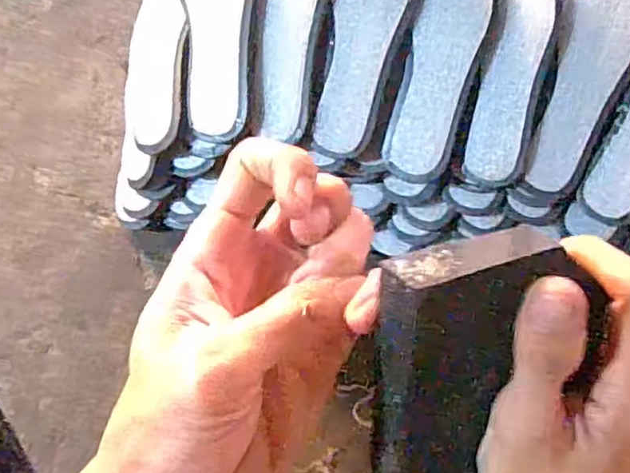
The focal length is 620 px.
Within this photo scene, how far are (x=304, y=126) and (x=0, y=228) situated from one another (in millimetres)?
367

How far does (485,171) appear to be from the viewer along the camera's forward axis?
0.57m

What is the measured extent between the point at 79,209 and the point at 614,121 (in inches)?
22.39

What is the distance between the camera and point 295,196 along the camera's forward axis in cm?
22.7

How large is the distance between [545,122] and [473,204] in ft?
0.36

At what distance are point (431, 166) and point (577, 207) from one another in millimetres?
147

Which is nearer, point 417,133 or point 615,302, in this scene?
point 615,302

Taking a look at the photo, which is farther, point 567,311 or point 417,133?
point 417,133

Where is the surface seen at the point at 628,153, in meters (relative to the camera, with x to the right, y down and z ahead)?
(0.290, -0.076, 0.551)

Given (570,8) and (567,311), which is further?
(570,8)

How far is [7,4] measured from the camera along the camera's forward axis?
2.634ft

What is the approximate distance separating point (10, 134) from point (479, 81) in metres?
0.53

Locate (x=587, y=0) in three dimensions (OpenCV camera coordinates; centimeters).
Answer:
(25.0, -21.6, 53.7)

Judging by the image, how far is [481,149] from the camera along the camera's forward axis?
1.851 feet

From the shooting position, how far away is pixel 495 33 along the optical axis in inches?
21.60

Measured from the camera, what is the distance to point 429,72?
1.812 feet

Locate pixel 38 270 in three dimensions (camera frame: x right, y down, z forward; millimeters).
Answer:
(-292, 34, 692)

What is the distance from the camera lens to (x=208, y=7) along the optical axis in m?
0.56

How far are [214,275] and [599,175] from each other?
45.2 cm

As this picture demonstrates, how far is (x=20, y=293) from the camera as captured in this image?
0.68 m

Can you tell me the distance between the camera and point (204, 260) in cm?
23.4
